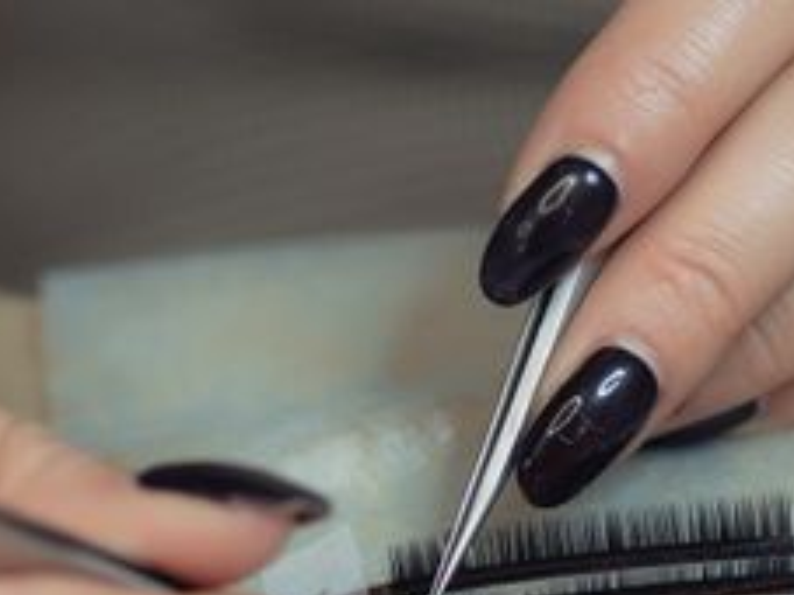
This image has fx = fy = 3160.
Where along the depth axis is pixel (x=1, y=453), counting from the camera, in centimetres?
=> Maybe 45.5 centimetres.
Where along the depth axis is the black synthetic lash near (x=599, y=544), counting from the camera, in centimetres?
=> Maybe 51.0 centimetres.
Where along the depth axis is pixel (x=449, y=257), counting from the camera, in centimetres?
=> Maybe 60.2 centimetres.
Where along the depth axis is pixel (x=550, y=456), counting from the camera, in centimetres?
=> Maybe 49.9 centimetres.
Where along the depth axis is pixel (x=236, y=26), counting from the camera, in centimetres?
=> Maybe 65.4 centimetres.
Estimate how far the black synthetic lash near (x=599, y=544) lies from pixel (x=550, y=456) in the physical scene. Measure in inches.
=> Close to 0.8 inches.
